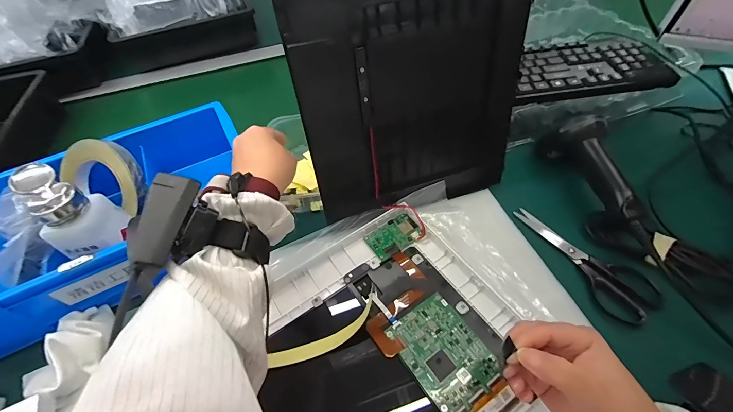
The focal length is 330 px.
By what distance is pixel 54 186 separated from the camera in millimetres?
315

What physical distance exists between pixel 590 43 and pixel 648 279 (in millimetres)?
366

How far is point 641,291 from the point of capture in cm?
34.8

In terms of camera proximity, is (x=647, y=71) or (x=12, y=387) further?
(x=647, y=71)

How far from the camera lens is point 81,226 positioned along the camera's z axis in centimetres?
32.3

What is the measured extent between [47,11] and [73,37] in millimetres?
82

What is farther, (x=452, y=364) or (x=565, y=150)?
(x=565, y=150)

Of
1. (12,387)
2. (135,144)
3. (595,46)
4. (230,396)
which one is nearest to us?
(230,396)

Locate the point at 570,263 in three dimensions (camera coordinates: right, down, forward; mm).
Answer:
(234, 66, 378)

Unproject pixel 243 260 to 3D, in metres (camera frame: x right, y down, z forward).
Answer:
(-0.092, 0.041, 0.244)

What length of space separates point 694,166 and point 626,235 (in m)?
0.169

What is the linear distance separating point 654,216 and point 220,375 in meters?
0.489

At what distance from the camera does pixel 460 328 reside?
1.044 feet

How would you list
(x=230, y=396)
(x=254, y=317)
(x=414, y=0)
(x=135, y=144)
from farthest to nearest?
(x=135, y=144) → (x=414, y=0) → (x=254, y=317) → (x=230, y=396)

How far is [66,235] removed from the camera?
0.317 metres

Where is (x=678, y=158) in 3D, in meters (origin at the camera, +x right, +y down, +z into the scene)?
(0.420, -0.064, 0.443)

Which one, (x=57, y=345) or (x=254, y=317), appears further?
(x=57, y=345)

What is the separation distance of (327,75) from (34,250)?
353mm

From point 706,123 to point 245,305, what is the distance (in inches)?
27.84

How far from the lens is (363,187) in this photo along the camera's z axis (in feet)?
1.229

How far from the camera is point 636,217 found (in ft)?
1.194

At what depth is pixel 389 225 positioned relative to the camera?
1.322ft

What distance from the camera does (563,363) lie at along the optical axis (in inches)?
8.31
